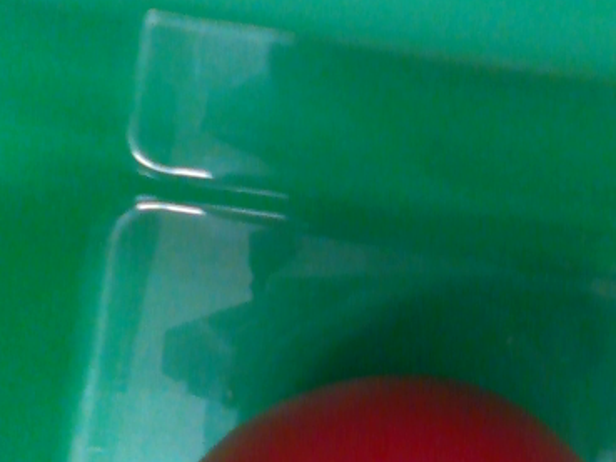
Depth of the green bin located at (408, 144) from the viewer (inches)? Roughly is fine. 7 inches.
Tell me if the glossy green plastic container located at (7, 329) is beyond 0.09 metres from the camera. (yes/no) Yes.
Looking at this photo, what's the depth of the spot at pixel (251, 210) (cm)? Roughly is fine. 19 centimetres.
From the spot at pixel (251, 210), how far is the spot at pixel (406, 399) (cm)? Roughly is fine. 6 centimetres.
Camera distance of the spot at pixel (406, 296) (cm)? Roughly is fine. 18 centimetres.
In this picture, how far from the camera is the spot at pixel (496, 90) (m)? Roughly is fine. 0.18 metres.
